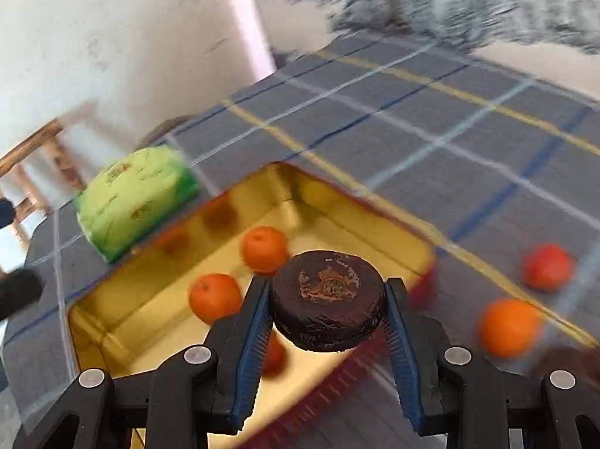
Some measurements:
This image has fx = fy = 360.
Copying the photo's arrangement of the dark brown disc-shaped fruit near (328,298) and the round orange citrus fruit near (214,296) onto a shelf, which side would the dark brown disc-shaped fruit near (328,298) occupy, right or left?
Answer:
right
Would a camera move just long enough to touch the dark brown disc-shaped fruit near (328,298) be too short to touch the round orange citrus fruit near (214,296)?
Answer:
yes
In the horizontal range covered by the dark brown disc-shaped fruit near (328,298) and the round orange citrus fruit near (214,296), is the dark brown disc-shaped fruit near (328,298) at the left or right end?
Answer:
right
